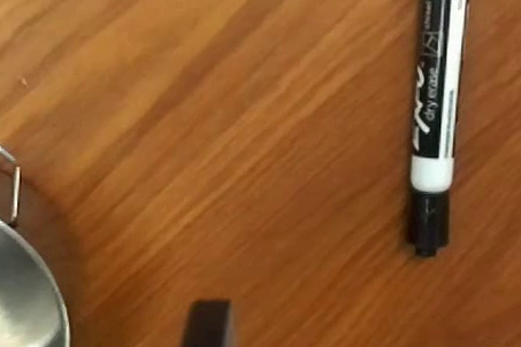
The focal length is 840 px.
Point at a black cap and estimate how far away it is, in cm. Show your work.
Pixel: (428, 226)
Opposite edges: (427, 192), (427, 256)
Apparent size = 256 - 192 = 64 px
Real size ≈ 2.7 cm
Depth = focal length · real size / apparent size = 840 · 2.7 / 64 = 35.4 cm
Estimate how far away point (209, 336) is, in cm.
13.9
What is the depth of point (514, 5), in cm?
34.3
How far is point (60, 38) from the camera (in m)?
0.324
